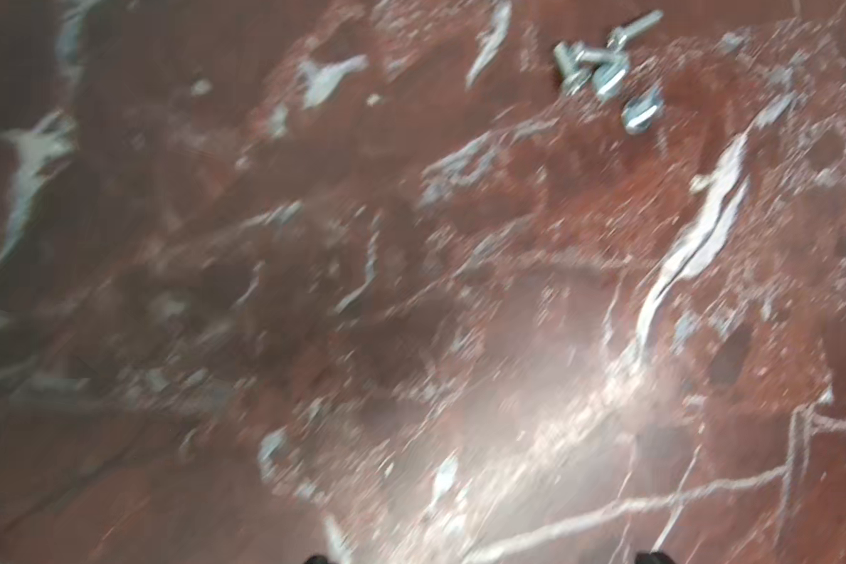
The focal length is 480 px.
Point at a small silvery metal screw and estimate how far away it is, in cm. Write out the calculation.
Position in the image: (626, 32)
Endpoints: (608, 46), (659, 9)
Apparent size = sqrt((659 - 608)^2 + (46 - 9)^2) = 63 px
Actual size ≈ 2.5 cm
Depth = focal length * actual size / apparent size = 480 * 2.5 / 63 = 19.0 cm
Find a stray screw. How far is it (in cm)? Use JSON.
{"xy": [607, 80], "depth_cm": 18.5}
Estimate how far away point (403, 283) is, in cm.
17.6
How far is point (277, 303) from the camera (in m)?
0.168
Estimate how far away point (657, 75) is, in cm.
19.1
